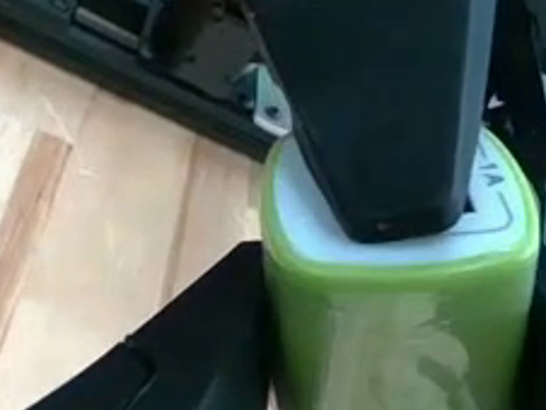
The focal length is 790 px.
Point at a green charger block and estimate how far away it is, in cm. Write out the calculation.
Location: (404, 312)
Opposite edges: (277, 315), (528, 306)
Span in pixels = sqrt((528 - 277)**2 + (315 - 306)**2) = 251 px
True span ~ 2.6 cm
Distance from the camera = focal length * true span / span in pixels = 790 * 2.6 / 251 = 8.2 cm
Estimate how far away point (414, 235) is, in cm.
7.8
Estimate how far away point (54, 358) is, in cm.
27.6
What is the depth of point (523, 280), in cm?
7.9
